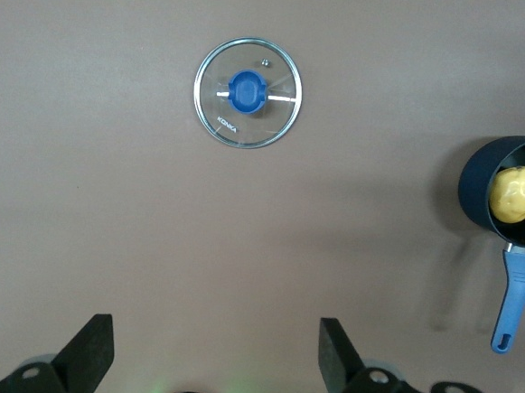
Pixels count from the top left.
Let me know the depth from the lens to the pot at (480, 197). About 52cm.
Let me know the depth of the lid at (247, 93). About 51cm.
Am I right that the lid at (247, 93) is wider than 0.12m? Yes.
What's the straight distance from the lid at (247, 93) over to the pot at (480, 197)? Roughly 38cm.
